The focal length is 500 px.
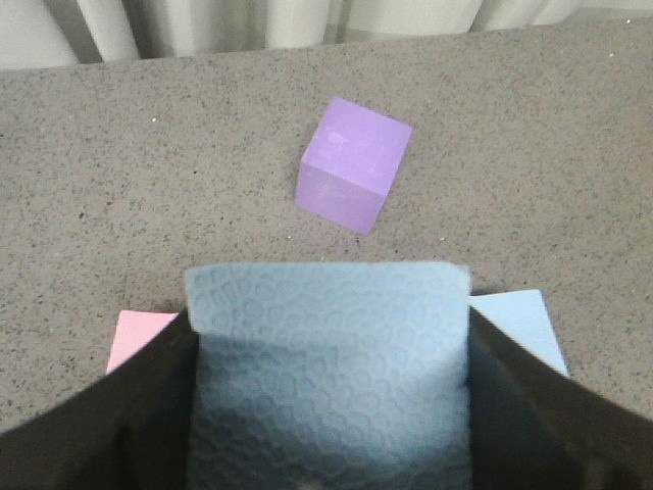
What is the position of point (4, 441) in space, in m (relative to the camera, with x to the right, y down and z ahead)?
(-0.042, 0.028, 0.065)

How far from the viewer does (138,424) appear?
2.90 inches

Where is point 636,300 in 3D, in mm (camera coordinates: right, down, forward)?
(227, 58, 372)

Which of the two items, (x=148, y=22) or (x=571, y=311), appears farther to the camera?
(x=148, y=22)

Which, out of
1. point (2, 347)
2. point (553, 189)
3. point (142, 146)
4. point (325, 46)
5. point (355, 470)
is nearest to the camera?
point (355, 470)

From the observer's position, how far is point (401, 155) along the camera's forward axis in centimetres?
32.7

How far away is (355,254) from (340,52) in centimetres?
19.1

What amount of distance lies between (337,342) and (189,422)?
0.032m

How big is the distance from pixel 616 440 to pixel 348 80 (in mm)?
393

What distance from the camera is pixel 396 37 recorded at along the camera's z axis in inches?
18.72

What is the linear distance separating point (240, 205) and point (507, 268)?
20.1 centimetres

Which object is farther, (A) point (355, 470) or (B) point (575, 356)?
(B) point (575, 356)

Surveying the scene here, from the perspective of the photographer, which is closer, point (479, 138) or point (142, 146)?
point (142, 146)

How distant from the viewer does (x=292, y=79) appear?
1.374 ft

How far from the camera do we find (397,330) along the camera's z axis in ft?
0.322

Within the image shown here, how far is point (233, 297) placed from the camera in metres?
0.101

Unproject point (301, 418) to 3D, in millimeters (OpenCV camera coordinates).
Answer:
(-5, 37, 95)

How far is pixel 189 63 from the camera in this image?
411mm

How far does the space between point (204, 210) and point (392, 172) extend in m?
0.135

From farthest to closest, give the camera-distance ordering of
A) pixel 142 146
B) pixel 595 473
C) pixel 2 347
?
1. pixel 142 146
2. pixel 2 347
3. pixel 595 473

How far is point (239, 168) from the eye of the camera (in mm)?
374

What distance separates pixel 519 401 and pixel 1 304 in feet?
1.066

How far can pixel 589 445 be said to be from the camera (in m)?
0.064
